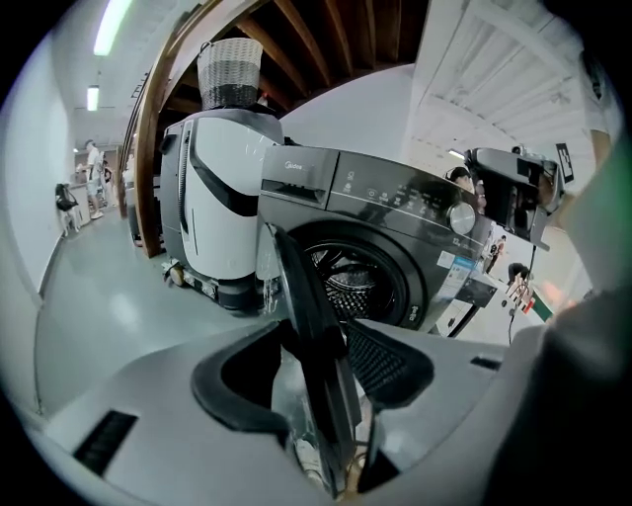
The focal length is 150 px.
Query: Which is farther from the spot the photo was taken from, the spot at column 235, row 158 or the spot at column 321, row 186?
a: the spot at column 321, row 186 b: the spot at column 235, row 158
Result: b: the spot at column 235, row 158
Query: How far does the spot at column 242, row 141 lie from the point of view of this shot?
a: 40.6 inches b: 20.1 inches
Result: b: 20.1 inches
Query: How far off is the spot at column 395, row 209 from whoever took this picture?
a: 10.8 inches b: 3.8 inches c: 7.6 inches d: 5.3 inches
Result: a: 10.8 inches
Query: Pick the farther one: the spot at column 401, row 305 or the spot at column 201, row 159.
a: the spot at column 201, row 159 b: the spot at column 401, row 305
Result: a: the spot at column 201, row 159
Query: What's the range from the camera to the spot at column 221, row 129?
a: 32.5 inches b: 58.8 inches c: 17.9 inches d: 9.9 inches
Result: c: 17.9 inches
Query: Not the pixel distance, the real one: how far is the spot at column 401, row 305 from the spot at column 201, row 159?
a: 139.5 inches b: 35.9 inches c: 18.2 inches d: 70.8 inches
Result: b: 35.9 inches
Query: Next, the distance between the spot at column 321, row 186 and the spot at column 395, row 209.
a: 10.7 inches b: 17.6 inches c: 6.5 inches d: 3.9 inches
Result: c: 6.5 inches
